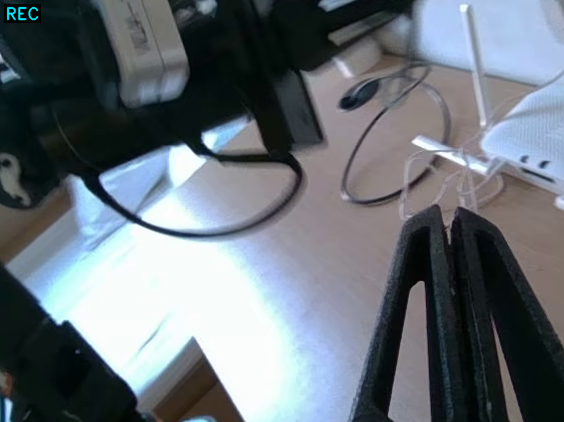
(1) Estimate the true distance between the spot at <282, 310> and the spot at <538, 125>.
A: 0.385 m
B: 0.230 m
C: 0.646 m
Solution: A
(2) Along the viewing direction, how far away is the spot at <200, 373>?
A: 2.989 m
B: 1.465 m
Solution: B
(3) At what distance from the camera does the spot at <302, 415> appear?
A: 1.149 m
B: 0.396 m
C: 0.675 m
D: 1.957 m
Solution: C
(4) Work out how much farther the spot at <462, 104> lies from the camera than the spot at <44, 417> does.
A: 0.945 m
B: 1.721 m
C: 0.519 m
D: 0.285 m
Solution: D
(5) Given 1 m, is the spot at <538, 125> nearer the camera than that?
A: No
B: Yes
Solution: B
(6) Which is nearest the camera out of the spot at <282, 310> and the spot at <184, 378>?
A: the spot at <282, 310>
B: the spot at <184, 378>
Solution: A
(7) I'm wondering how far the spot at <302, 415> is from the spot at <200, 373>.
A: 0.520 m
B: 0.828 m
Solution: B
